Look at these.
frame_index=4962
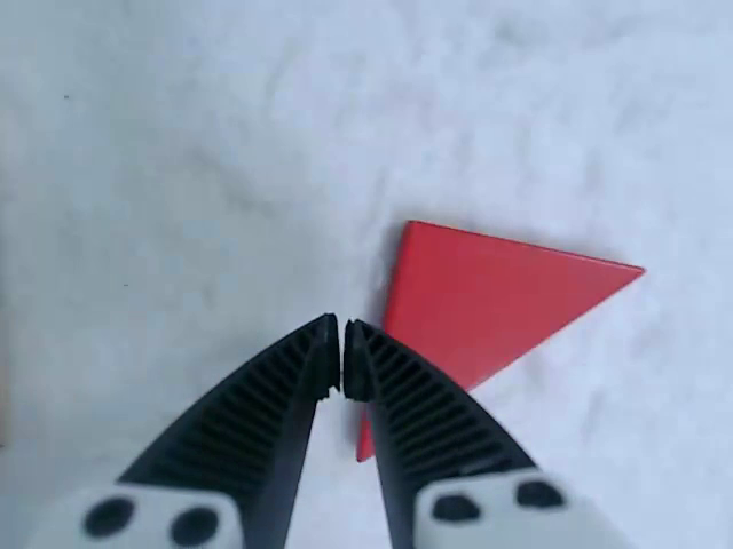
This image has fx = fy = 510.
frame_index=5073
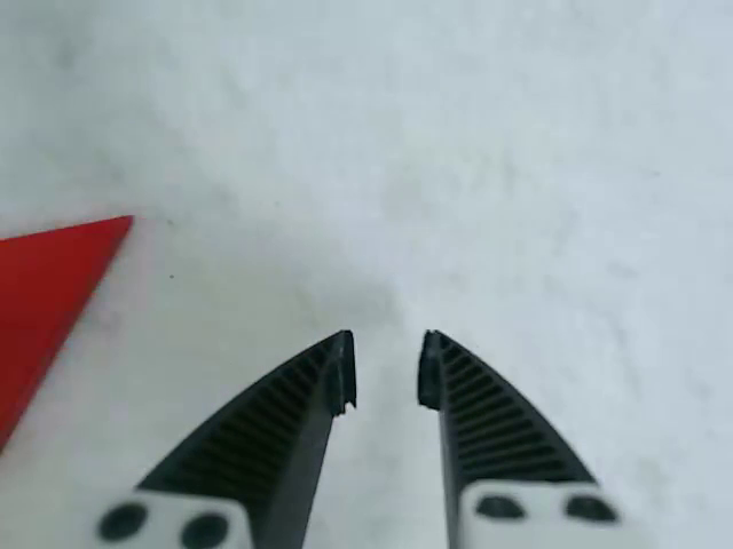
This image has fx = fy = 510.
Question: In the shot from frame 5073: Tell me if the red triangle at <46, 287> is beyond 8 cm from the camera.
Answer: Yes

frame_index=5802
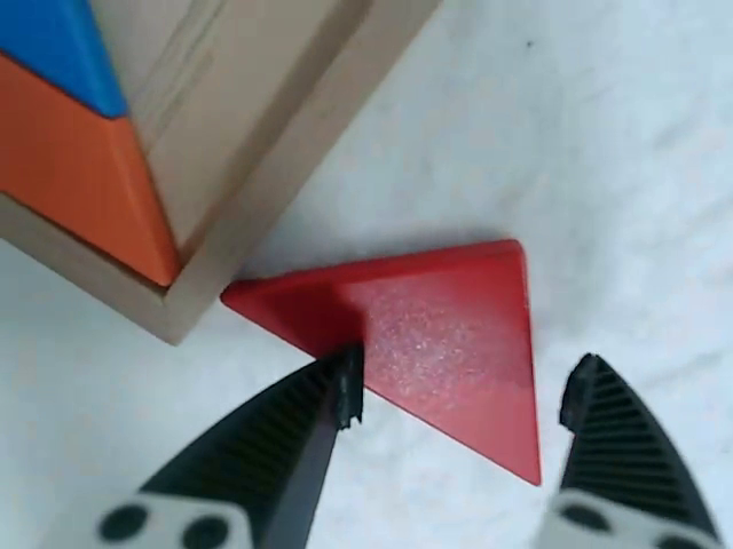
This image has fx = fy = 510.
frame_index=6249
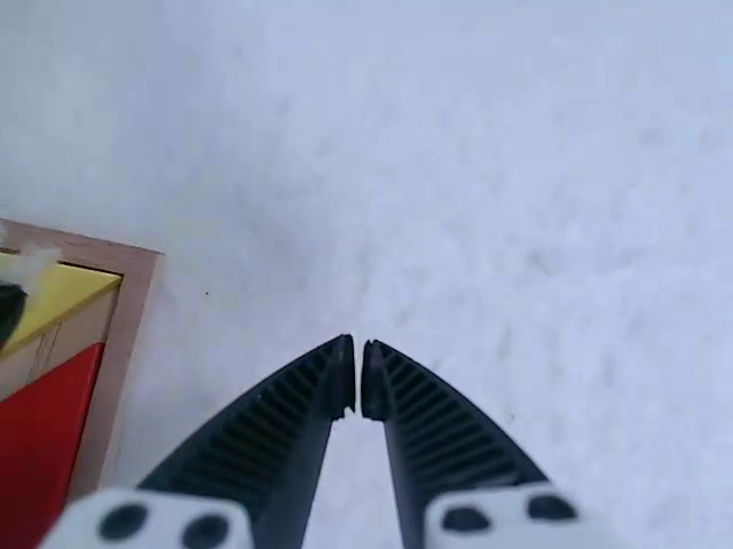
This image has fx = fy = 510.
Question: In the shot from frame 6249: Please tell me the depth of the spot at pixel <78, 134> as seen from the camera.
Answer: 18.8 cm

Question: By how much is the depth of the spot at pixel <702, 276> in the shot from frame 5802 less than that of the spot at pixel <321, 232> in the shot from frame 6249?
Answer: 6.9 cm

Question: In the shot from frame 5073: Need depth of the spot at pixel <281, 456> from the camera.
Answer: 8.8 cm

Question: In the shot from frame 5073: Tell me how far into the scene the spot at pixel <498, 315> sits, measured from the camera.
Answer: 13.8 cm

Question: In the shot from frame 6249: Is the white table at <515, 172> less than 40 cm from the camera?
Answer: Yes

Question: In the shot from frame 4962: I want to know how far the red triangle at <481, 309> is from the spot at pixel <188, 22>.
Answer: 11.5 cm

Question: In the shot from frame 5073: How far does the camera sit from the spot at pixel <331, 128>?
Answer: 13.1 cm

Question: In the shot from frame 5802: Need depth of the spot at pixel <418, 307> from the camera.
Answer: 12.0 cm

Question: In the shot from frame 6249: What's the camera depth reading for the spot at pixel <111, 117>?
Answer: 18.9 cm

